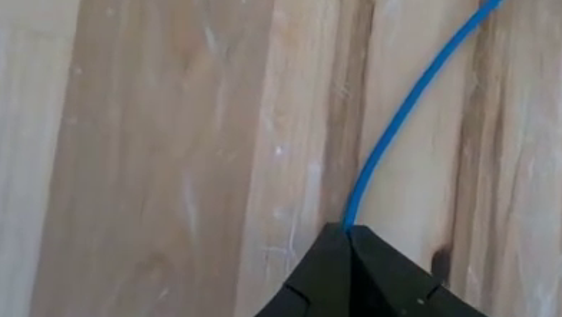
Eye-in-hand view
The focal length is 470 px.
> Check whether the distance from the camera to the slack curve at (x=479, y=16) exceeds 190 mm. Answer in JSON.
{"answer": false}
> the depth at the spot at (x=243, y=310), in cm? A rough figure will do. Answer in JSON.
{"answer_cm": 10}
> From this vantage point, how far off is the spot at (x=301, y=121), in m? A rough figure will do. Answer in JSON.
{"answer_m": 0.11}
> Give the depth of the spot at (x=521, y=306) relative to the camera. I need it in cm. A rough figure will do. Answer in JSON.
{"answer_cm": 11}
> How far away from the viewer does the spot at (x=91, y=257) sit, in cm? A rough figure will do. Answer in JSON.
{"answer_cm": 10}
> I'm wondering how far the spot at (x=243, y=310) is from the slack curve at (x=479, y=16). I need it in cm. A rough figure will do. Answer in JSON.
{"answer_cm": 9}
